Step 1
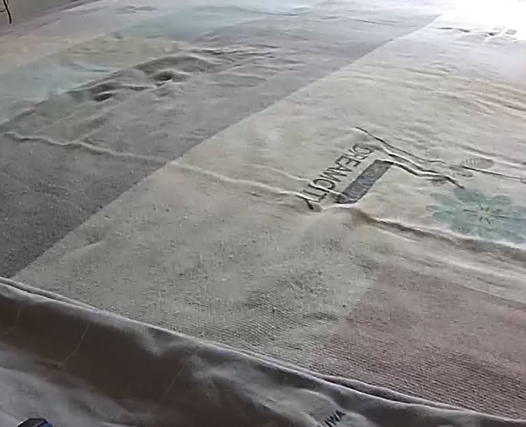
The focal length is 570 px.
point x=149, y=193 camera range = 14 inches
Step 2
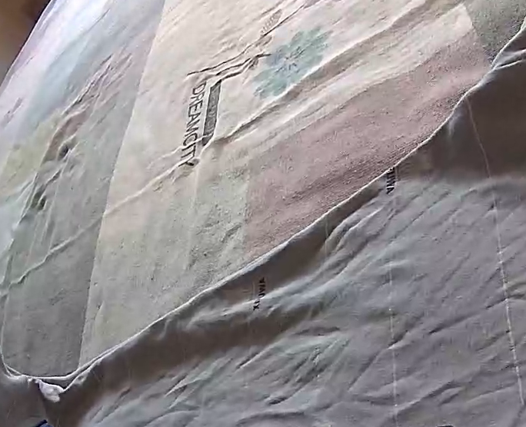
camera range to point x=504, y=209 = 9 inches
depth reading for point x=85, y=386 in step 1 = 9 inches
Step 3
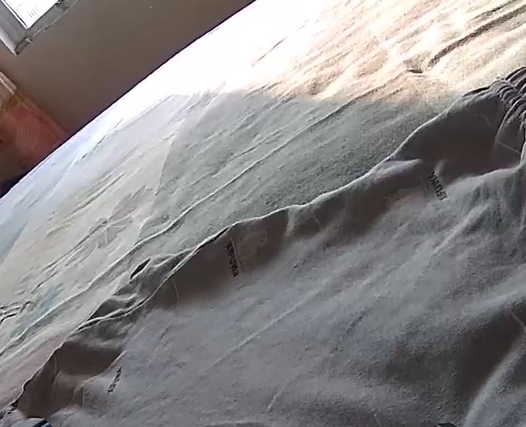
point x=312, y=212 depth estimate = 11 inches
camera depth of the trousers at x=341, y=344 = 8 inches
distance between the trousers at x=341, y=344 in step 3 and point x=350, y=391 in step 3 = 1 inch
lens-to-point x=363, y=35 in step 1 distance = 30 inches
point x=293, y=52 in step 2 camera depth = 17 inches
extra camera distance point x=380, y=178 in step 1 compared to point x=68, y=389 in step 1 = 6 inches
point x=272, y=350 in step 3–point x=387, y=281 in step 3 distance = 2 inches
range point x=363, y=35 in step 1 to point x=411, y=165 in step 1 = 16 inches
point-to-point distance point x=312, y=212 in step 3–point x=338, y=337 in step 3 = 3 inches
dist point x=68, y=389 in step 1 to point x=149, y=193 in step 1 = 7 inches
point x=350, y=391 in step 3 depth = 7 inches
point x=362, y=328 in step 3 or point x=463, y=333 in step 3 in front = point x=463, y=333 in step 3
